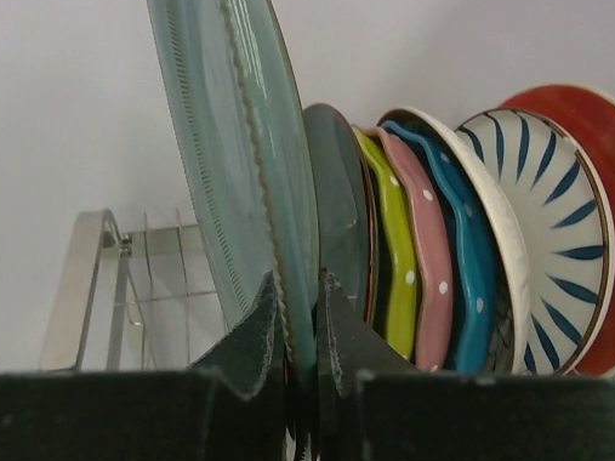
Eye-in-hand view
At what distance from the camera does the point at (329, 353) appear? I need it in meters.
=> 0.085 m from the camera.
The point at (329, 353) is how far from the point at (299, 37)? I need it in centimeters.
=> roughly 33.3 cm
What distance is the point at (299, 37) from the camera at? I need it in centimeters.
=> It's 36.8 cm away.
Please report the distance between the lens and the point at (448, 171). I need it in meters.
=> It's 0.263 m away.
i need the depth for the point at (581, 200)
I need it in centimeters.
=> 27.5 cm or so.
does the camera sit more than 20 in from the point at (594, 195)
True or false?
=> False
